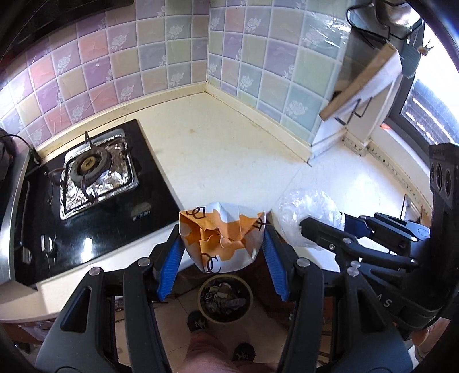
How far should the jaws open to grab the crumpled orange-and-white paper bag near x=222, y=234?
5.3 centimetres
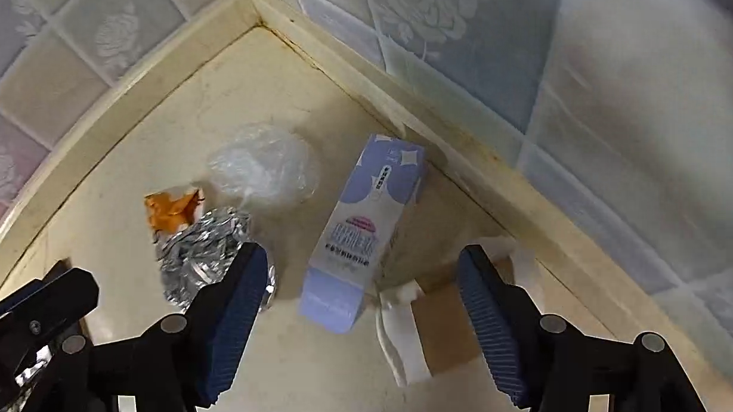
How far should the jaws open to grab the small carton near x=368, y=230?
3.5 centimetres
